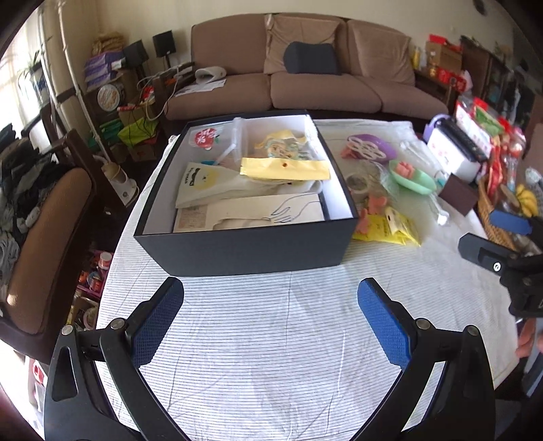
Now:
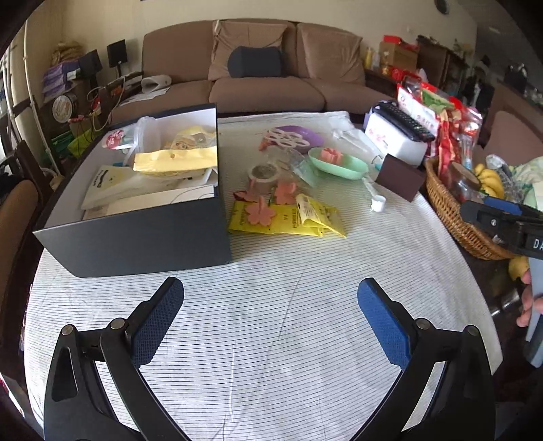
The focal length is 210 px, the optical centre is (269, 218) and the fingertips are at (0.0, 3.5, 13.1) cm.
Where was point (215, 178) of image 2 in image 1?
[319, 187]
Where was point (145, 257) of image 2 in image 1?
[266, 261]
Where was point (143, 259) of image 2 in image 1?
[264, 262]
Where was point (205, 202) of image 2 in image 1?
[347, 220]
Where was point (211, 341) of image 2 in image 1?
[326, 331]
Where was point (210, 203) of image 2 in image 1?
[352, 222]
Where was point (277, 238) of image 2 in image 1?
[372, 244]
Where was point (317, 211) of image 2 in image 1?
[404, 223]
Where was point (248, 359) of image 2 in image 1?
[355, 344]
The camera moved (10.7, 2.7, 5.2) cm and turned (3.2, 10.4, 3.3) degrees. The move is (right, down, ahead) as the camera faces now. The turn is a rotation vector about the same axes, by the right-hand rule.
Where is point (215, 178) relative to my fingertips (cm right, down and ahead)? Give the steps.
Match in image 1: (319, 187)
Lens distortion: small
Corrected for the turn = (319, 187) rotated by (-3.2, -10.4, -3.3) degrees = (278, 198)
Shift in x = 278 - 215 = 63 px
Pixels from centre = 278 - 269 = 9 px
Depth = (focal length · move right - pixels from centre · move ahead) / shift = (210 · 10.7 - 9 · 5.2) / 63 = (2247 - 46.8) / 63 = 2200.2 / 63 = 34.9 cm
Right of the camera ≈ -9.3 cm
Down from the camera ≈ -7.0 cm
From the fingertips = (right, down, depth) - fingertips = (-9.3, -7.0, 34.9) - (0.0, 3.5, 13.1) = (-9.3, -10.5, 21.8) cm
Is that point where the fingertips would close? no
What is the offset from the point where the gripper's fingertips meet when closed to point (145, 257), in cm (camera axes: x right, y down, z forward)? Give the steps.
Match in image 1: (266, 261)
Lens distortion: too large to triangulate
Depth ≈ 22.5 cm
Right of the camera ≈ -15.5 cm
Down from the camera ≈ 4.8 cm
From the fingertips = (right, down, depth) - fingertips = (-15.5, 4.8, 22.5) - (0.0, 3.5, 13.1) = (-15.5, 1.3, 9.4) cm
Is that point where the fingertips would close? no
